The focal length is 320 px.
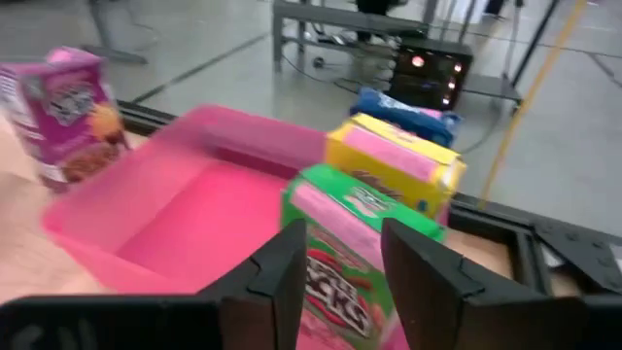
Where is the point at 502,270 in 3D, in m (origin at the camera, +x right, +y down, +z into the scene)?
(0.170, 0.084, 0.280)

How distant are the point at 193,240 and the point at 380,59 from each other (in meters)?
3.014

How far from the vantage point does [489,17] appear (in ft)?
12.443

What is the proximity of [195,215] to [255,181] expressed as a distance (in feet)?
0.240

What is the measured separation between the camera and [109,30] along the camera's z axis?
109.04 inches

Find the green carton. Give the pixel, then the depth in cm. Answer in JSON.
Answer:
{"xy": [345, 262], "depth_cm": 15.1}

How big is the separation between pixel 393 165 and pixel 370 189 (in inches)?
0.85

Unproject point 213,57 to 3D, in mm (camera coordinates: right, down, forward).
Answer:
(-921, -1095, 2870)

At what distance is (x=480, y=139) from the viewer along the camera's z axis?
6.897 feet

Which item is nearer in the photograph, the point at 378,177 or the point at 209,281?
the point at 378,177

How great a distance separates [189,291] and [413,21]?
2.471 meters

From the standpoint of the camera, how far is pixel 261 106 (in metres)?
2.230

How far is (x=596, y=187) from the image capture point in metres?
1.802

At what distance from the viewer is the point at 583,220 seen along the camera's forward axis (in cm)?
157.8

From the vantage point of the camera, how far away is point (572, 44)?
149.83 inches

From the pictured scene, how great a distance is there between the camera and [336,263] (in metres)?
0.154

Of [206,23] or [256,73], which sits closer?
[256,73]

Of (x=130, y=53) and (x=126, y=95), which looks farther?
(x=130, y=53)
